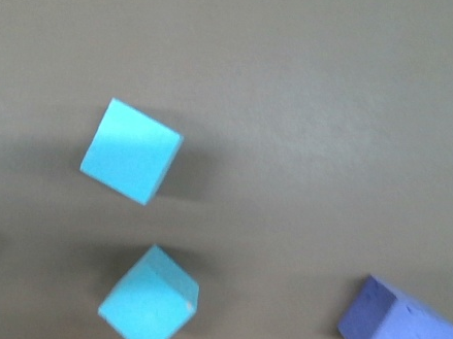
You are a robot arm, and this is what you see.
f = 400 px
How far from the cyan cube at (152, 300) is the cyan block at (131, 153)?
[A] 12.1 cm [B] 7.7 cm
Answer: [A]
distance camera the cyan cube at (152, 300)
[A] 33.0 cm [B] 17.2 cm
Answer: [A]
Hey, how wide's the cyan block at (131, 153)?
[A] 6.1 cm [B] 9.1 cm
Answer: [A]
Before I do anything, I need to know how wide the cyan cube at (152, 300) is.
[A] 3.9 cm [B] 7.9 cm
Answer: [B]
